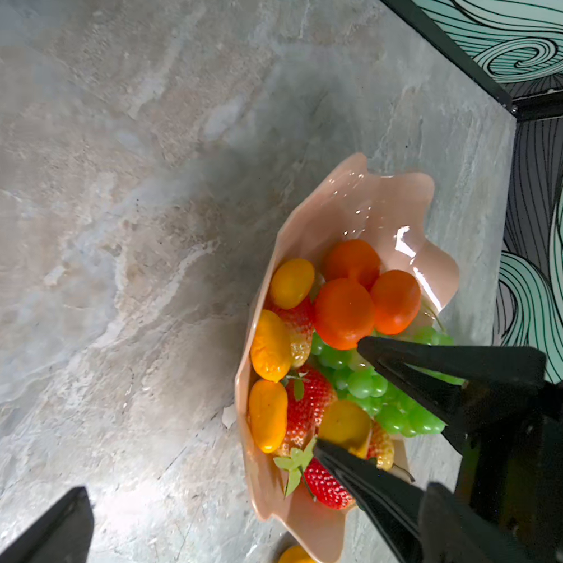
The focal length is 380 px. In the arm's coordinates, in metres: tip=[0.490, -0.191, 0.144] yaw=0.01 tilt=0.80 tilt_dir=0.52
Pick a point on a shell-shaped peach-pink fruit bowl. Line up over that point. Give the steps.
Shell-shaped peach-pink fruit bowl: pixel (361, 205)
Going straight down, the gripper lands at: (86, 367)
Offset right in the image ≈ 0.180 m
Offset up in the image ≈ 0.082 m
Image right, in the arm's axes = (cos(yaw), sin(yaw)) = (cos(0.01), sin(0.01)) = (1.000, 0.010)
Image up, in the arm's axes = (-sin(yaw), cos(yaw)) = (-0.010, 1.000)
Move = offset right * image right + offset up * image up = 0.180 * (1.000, 0.010) + 0.082 * (-0.010, 1.000) = (0.179, 0.084) m
New position = tip + move = (0.490, -0.191) + (0.179, 0.084) = (0.669, -0.107) m
Distance to move = sqrt(0.179^2 + 0.084^2) = 0.198 m
Already lined up (within 0.02 m)? 0.198 >= 0.02, so no
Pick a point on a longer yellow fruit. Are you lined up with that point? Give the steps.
Longer yellow fruit: pixel (268, 399)
Going straight down, the gripper lands at: (86, 367)
Offset right in the image ≈ 0.083 m
Offset up in the image ≈ -0.025 m
Image right, in the arm's axes = (cos(yaw), sin(yaw)) = (cos(0.01), sin(0.01)) = (1.000, 0.010)
Image up, in the arm's axes = (-sin(yaw), cos(yaw)) = (-0.010, 1.000)
Move = offset right * image right + offset up * image up = 0.083 * (1.000, 0.010) + (-0.025) * (-0.010, 1.000) = (0.083, -0.024) m
New position = tip + move = (0.490, -0.191) + (0.083, -0.024) = (0.573, -0.215) m
Distance to move = sqrt(0.083^2 + (-0.024)^2) = 0.086 m
Lined up (within 0.02 m)? 0.086 >= 0.02, so no
